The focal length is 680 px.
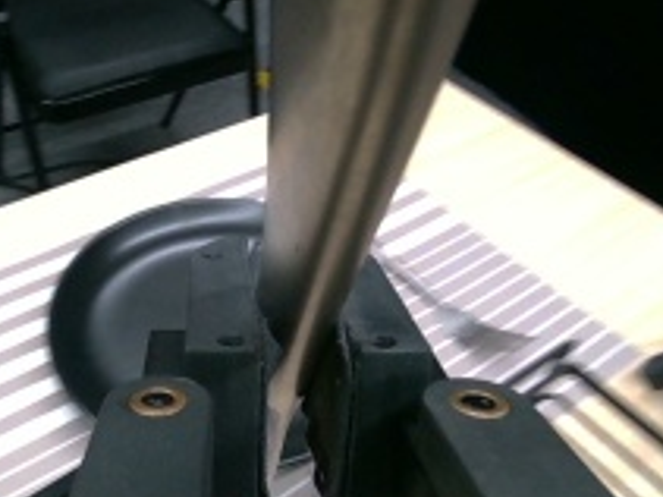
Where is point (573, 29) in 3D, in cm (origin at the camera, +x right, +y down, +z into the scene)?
(27.4, -25.2, 84.7)

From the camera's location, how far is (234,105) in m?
1.71

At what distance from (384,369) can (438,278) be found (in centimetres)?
41.1

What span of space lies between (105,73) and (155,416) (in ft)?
3.43

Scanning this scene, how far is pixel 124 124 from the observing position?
1599 millimetres

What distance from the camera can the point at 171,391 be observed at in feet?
0.23

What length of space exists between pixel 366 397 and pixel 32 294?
0.40 metres

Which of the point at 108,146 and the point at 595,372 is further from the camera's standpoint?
the point at 108,146

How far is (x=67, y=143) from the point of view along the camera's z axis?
4.978 ft

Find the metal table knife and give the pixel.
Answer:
(344, 124)

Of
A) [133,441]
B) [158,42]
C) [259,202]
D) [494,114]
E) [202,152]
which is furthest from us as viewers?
[158,42]

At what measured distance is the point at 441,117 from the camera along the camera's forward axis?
635mm

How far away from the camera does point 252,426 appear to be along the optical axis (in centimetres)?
7.9

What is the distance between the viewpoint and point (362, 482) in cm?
8.3

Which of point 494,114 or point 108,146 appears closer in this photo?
point 494,114

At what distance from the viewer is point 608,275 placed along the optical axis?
0.51 metres

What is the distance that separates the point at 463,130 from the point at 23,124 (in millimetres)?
705

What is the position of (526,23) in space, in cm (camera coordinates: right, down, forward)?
(23.4, -27.6, 89.1)
